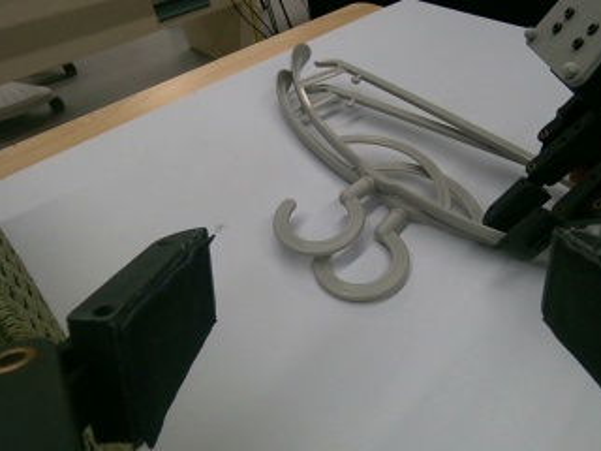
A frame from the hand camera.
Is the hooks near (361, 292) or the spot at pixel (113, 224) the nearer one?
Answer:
Going with the hooks near (361, 292).
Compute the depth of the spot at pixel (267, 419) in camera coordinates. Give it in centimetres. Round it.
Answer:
Approximately 21 centimetres.
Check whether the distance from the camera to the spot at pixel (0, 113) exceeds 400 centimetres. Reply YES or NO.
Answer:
NO
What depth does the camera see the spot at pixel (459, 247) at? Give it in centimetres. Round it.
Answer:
Approximately 27 centimetres.
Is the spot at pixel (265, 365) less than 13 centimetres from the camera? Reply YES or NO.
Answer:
NO
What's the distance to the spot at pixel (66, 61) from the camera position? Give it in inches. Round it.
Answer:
Looks like 50 inches.
